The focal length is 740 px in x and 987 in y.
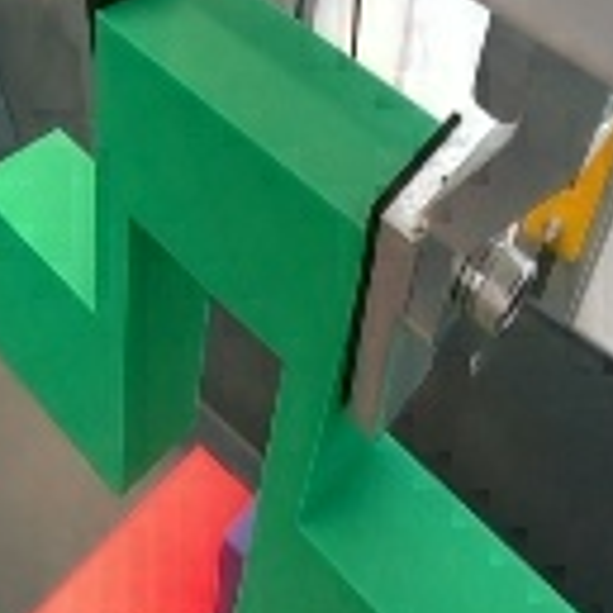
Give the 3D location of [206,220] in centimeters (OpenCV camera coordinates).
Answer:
(-1.8, -1.1, 13.5)

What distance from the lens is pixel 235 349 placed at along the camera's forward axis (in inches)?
19.00

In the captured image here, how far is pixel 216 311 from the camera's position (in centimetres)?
48.7

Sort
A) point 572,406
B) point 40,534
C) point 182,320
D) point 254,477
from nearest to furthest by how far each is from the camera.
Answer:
point 182,320 < point 572,406 < point 40,534 < point 254,477

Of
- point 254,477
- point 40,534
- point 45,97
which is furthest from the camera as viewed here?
point 45,97

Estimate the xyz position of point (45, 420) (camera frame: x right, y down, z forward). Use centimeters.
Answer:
(-17.5, 5.7, 47.8)

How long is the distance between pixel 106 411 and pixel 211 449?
0.998 feet

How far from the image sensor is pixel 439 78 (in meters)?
0.50

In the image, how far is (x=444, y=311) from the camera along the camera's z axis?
115mm

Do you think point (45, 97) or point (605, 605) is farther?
point (45, 97)

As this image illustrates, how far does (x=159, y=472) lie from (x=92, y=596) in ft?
0.40

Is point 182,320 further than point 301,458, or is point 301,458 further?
point 182,320

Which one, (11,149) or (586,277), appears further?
(11,149)

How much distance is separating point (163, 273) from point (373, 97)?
6.0cm

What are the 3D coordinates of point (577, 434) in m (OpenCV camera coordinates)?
(0.131, 0.048, 0.378)

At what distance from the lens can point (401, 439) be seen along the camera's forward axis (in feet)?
1.43

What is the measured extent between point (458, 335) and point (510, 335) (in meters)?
0.03

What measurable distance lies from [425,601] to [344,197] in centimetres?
6.5

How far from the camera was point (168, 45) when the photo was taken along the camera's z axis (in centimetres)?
13.3

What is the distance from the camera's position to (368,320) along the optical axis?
4.82 inches

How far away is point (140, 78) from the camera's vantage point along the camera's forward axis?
133 mm

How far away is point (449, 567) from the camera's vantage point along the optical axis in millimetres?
150

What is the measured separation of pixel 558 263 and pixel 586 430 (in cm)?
8.2
